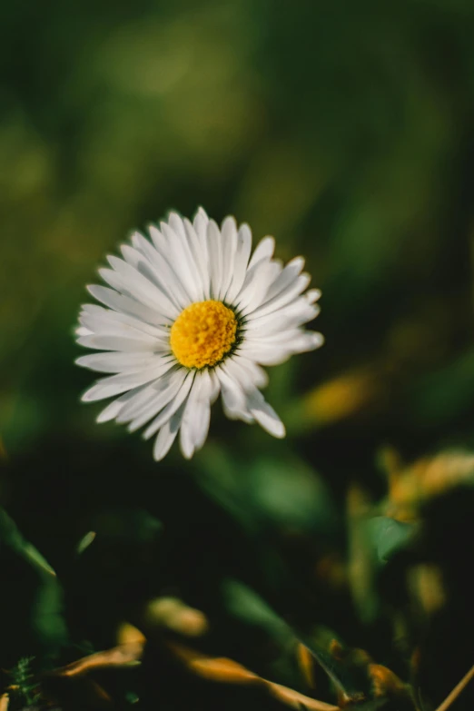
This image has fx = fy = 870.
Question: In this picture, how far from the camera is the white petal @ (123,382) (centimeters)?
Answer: 7.5

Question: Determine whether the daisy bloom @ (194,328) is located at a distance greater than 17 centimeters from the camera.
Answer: No.

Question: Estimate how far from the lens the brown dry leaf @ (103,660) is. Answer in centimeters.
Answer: 7.3

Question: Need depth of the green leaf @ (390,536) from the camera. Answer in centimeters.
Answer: 6.9

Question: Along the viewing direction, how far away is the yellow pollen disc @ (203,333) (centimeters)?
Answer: 7.8

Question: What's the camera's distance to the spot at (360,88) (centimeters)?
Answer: 10.4

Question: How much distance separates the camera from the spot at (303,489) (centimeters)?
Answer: 7.8

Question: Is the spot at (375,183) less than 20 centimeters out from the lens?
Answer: Yes.

